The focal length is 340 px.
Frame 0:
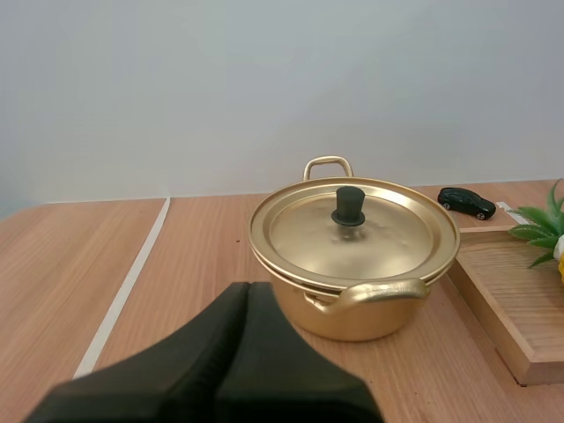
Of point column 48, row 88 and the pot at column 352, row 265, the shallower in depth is the pot at column 352, row 265.
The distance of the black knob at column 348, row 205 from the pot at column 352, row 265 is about 2 inches.
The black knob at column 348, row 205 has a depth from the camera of 11 inches.
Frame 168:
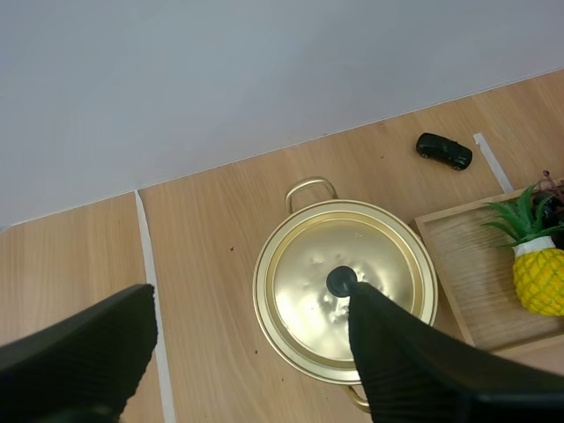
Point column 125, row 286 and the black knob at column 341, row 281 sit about 11 inches from each other.
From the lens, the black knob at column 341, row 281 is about 12 inches away.
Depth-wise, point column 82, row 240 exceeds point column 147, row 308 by 13 inches.
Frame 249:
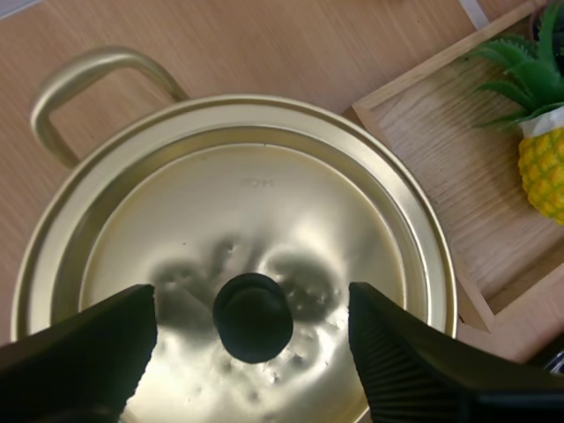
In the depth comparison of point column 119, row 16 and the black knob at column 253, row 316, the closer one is the black knob at column 253, row 316.
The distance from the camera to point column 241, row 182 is 6 inches.
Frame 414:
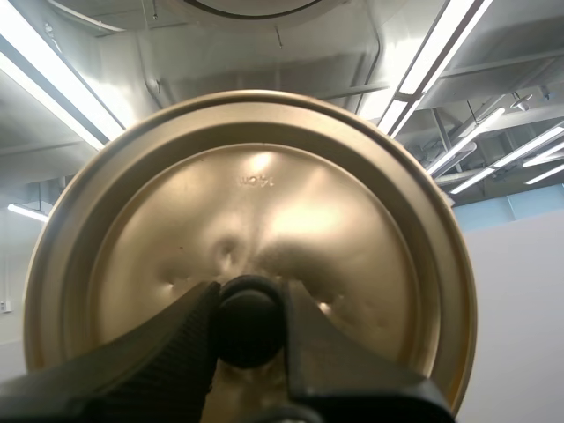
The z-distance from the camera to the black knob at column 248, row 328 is 5 inches.
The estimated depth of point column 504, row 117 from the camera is 127 inches.
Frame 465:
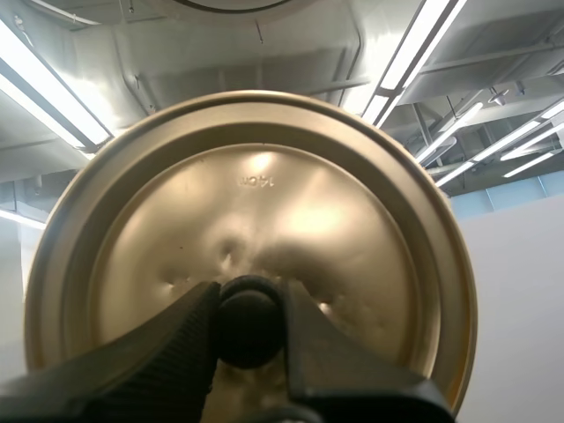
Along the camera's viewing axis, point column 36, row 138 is 83 inches out.
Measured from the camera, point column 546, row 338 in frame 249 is 9 inches away.
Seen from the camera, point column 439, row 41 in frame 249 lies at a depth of 9 inches.
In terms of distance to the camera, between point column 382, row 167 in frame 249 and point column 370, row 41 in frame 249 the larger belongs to point column 370, row 41 in frame 249.
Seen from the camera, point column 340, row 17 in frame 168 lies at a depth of 12 inches.
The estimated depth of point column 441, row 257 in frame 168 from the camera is 15 inches.
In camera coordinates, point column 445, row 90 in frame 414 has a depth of 97 inches.
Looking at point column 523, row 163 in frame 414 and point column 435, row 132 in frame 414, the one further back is point column 523, row 163 in frame 414.
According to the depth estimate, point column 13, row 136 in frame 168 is 13 inches from the camera.
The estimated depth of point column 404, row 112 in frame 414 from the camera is 93 inches.
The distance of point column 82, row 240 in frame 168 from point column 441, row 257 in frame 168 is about 18 inches.
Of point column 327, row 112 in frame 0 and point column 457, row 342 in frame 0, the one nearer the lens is point column 457, row 342 in frame 0.
